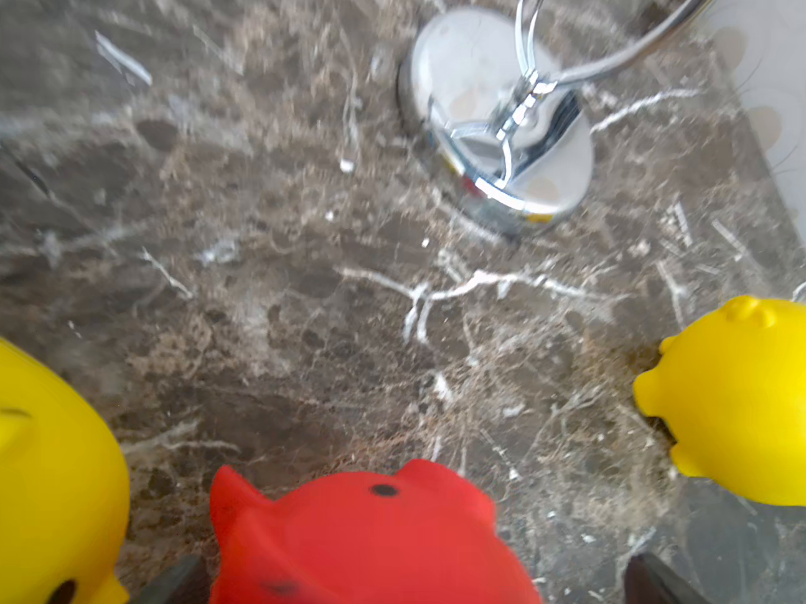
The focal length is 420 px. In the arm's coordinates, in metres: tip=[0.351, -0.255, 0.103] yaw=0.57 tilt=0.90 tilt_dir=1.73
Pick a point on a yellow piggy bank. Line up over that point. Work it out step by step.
Yellow piggy bank: at (782, 410)
Going straight down, the gripper lands at: (313, 541)
Offset right in the picture ≈ 0.217 m
Offset up in the picture ≈ 0.055 m
Picture right, in the arm's axes = (cos(yaw), sin(yaw)) = (cos(0.57), sin(0.57)) = (0.842, 0.540)
Picture up, in the arm's axes = (-sin(yaw), cos(yaw)) = (-0.540, 0.842)
Move = offset right * picture right + offset up * picture up = 0.217 * (0.842, 0.540) + 0.055 * (-0.540, 0.842) = (0.153, 0.163) m
Target = tip + move = (0.351, -0.255) + (0.153, 0.163) = (0.504, -0.092) m
Distance to move = sqrt(0.153^2 + 0.163^2) = 0.224 m
Already lined up (within 0.02 m)? 0.224 >= 0.02, so no
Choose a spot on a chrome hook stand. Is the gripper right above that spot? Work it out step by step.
Chrome hook stand: at (487, 94)
Going straight down, the gripper lands at: (313, 541)
Offset right in the picture ≈ 0.082 m
Offset up in the picture ≈ 0.236 m
Picture right, in the arm's axes = (cos(yaw), sin(yaw)) = (cos(0.57), sin(0.57)) = (0.842, 0.540)
Picture up, in the arm's axes = (-sin(yaw), cos(yaw)) = (-0.540, 0.842)
Move = offset right * picture right + offset up * picture up = 0.082 * (0.842, 0.540) + 0.236 * (-0.540, 0.842) = (-0.058, 0.243) m
Target = tip + move = (0.351, -0.255) + (-0.058, 0.243) = (0.293, -0.012) m
Distance to move = sqrt((-0.058)^2 + 0.243^2) = 0.250 m
Lined up (within 0.02 m)? 0.250 >= 0.02, so no
